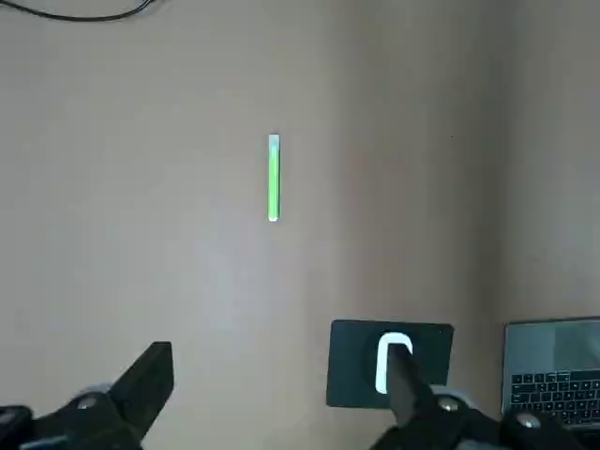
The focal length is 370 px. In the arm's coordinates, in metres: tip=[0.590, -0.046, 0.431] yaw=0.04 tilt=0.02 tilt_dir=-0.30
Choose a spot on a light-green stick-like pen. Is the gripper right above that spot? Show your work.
Light-green stick-like pen: at (274, 138)
Going straight down, the gripper lands at: (294, 225)
Offset right in the image ≈ -0.031 m
Offset up in the image ≈ 0.136 m
Image right, in the arm's axes = (cos(yaw), sin(yaw)) = (cos(0.04), sin(0.04)) = (0.999, 0.040)
Image up, in the arm's axes = (-sin(yaw), cos(yaw)) = (-0.040, 0.999)
Move = offset right × image right + offset up × image up = -0.031 × (0.999, 0.040) + 0.136 × (-0.040, 0.999) = (-0.036, 0.135) m
New position = tip + move = (0.590, -0.046) + (-0.036, 0.135) = (0.554, 0.089) m
Length of the move = √((-0.036)² + 0.135²) = 0.140 m
Lined up (within 0.02 m)? 0.140 ≥ 0.02, so no
